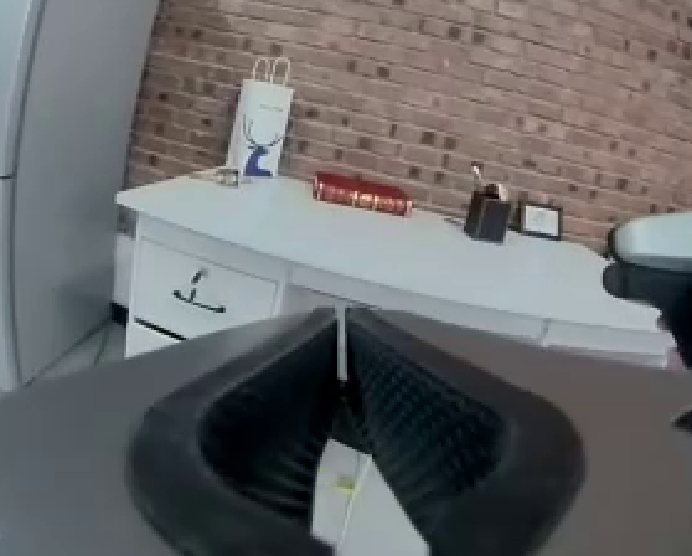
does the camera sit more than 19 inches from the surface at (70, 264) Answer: Yes
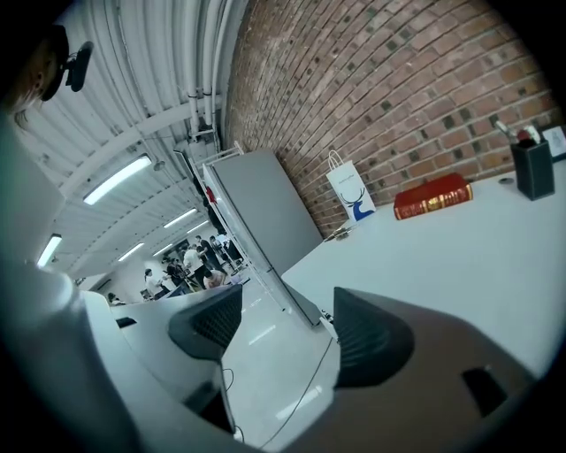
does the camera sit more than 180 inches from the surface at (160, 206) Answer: No
